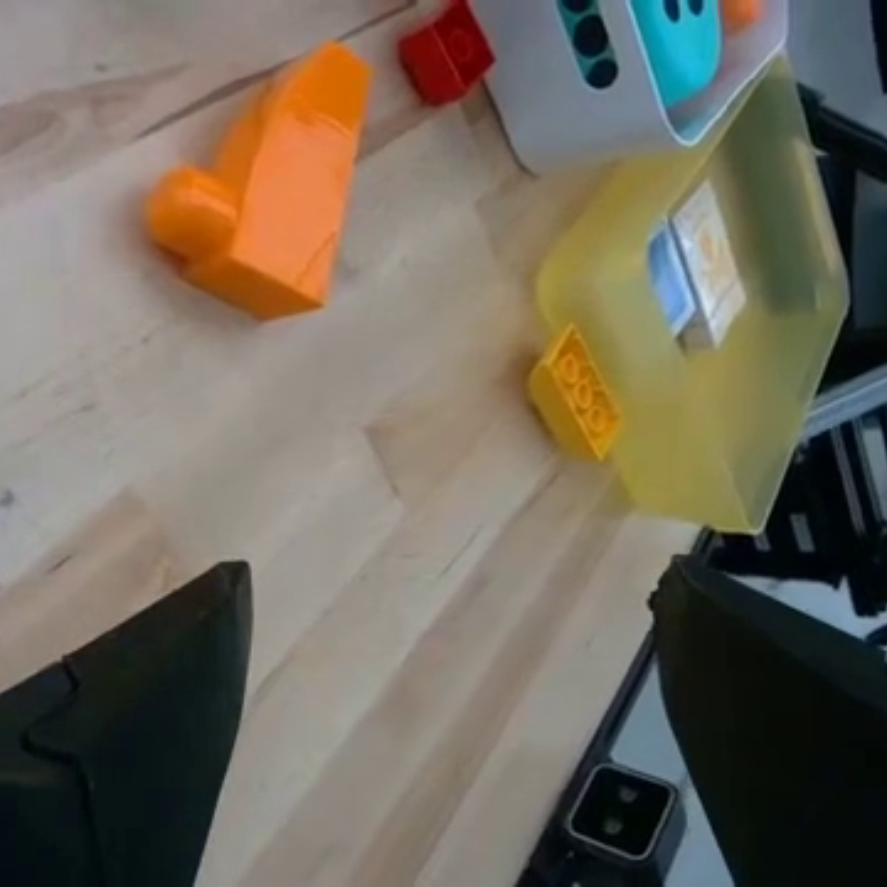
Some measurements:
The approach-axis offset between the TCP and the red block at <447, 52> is 27.3 centimetres.
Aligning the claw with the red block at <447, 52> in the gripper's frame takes 1.7 centimetres right and 9.8 centimetres up.
